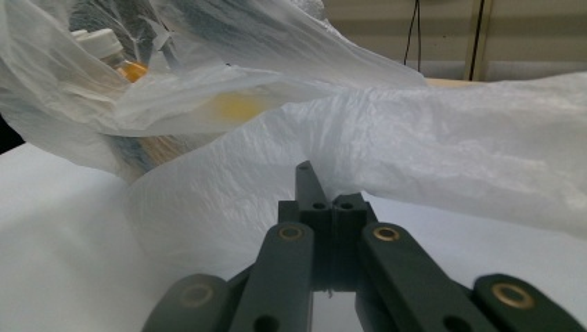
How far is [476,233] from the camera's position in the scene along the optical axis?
0.211 m

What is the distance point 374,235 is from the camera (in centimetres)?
7.1

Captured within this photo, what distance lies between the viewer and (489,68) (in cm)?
130.7

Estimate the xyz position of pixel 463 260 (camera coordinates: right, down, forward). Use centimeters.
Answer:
(11.2, 6.3, 19.7)

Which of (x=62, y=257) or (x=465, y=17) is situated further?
(x=465, y=17)

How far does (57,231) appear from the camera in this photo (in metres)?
0.310

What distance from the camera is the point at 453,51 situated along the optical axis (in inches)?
51.68

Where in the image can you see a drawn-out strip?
[449,151]

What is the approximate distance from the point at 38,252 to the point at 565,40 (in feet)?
5.235

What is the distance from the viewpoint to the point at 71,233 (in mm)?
304

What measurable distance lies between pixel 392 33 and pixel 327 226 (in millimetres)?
1484

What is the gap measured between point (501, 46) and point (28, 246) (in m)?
1.565

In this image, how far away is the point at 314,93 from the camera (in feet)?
0.597

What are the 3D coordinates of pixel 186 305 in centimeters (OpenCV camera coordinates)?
(-1.8, 2.4, 5.2)

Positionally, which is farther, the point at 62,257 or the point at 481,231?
the point at 62,257

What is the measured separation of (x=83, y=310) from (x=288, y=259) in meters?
0.247

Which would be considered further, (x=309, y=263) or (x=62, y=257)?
(x=62, y=257)

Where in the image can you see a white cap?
[104,43]

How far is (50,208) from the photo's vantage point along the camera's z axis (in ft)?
1.140
